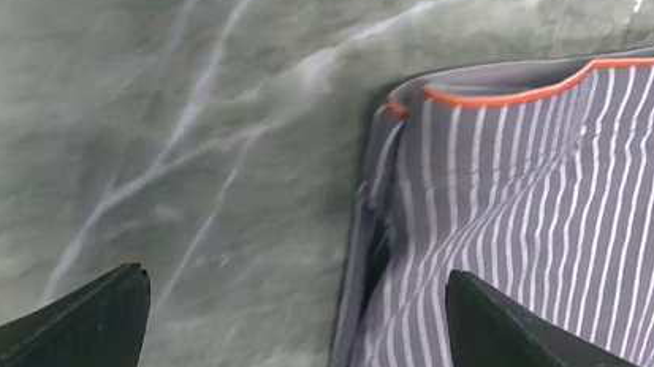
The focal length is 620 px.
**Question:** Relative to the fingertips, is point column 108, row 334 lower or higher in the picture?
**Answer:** lower

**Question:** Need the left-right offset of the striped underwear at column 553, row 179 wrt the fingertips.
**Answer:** 88 mm right

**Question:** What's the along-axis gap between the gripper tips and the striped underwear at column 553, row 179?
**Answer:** 69 mm

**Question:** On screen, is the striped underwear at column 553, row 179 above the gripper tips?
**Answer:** yes

